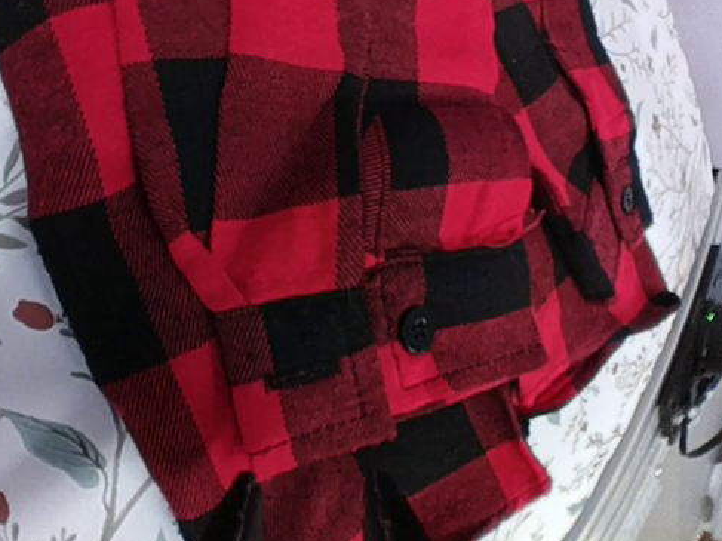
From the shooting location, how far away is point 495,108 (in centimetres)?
14.7

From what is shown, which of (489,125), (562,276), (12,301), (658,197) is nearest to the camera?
(12,301)

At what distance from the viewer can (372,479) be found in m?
0.091

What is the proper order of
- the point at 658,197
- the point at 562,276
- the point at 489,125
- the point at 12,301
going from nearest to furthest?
the point at 12,301
the point at 489,125
the point at 562,276
the point at 658,197

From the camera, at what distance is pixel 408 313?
133mm

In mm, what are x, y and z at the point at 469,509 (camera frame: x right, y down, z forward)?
(36, 76, 148)

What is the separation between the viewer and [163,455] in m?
0.105

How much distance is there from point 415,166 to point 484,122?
3.0 centimetres

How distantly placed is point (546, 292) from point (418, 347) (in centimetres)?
7.5

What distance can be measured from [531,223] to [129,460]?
152mm

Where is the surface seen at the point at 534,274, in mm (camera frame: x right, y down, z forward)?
(63, 2, 178)

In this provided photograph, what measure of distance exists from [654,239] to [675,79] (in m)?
0.154

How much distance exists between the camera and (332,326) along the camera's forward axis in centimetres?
11.6

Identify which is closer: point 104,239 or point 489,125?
point 104,239

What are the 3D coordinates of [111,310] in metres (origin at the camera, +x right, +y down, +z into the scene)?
(-0.052, 0.009, 0.097)

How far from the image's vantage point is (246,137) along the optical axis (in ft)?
0.360

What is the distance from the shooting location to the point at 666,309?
0.739 ft

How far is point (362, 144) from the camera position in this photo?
0.400 feet

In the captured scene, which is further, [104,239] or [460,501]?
[460,501]

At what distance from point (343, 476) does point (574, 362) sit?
115 millimetres

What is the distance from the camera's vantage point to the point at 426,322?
13.6 centimetres

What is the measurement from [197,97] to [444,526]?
0.463 feet

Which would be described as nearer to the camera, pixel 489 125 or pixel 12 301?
pixel 12 301
